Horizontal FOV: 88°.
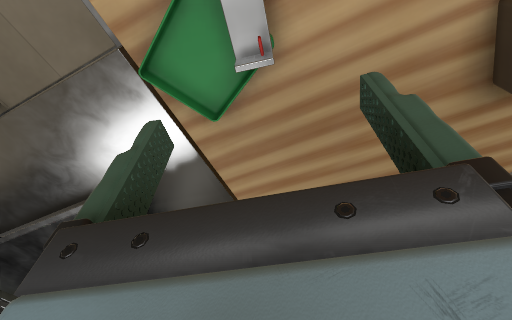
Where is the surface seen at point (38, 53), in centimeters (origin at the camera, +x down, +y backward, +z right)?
(-51.1, -127.4, -104.4)

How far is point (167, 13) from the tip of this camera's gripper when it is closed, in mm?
251

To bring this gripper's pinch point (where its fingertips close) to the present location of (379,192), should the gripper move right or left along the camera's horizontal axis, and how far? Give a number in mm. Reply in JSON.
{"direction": "right", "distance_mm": 27}

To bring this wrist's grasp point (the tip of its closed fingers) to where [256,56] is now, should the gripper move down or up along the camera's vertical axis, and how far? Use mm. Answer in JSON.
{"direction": "up", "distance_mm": 105}

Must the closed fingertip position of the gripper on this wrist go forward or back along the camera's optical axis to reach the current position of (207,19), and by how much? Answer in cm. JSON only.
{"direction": "forward", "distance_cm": 19.6}

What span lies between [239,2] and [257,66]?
2.88 inches

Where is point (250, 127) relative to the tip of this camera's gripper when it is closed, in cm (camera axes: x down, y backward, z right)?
(-2.9, -30.1, -1.1)

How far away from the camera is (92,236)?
7.2 centimetres

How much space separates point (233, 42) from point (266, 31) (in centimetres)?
4.3

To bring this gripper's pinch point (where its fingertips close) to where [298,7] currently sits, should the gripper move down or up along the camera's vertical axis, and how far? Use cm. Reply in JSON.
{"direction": "up", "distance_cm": 16.9}

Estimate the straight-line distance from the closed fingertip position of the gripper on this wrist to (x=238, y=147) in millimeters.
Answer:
328

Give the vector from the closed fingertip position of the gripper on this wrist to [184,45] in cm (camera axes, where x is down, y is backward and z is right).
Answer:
(-13.2, -21.6, -10.0)

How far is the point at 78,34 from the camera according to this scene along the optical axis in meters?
1.220

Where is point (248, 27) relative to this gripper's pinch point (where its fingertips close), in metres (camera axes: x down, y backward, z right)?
(-0.135, -0.173, -0.011)

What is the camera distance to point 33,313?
5.7cm

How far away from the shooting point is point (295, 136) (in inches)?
18.18

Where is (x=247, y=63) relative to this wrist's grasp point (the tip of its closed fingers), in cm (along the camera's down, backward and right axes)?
(-9.1, -17.3, -1.2)

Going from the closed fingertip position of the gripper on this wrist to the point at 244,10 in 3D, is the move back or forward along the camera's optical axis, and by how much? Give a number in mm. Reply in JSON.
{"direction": "forward", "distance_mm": 162}

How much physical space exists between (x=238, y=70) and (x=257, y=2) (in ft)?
0.257

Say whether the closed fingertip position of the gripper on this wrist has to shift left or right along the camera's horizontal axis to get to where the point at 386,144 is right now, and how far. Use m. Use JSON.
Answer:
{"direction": "right", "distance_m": 0.055}
